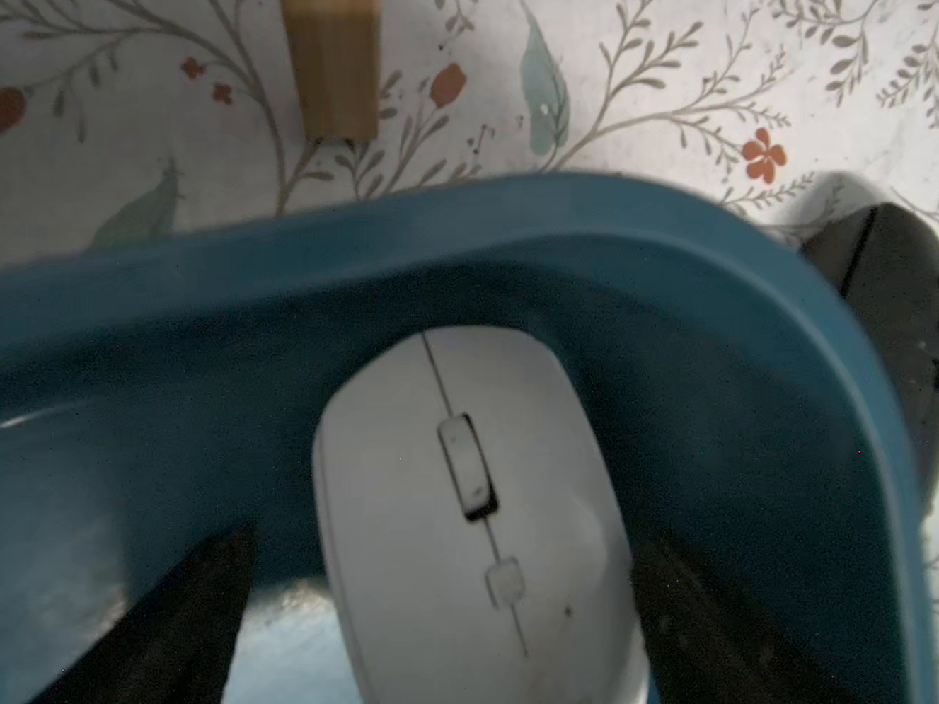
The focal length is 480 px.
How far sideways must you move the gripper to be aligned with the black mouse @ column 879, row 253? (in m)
0.113 m right, roughly.
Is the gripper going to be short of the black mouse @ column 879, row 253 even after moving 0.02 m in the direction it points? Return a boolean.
true
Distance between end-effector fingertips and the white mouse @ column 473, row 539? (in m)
roughly 0.016 m
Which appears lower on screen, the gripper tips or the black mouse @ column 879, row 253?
In the image, the gripper tips appear lower than the black mouse @ column 879, row 253.
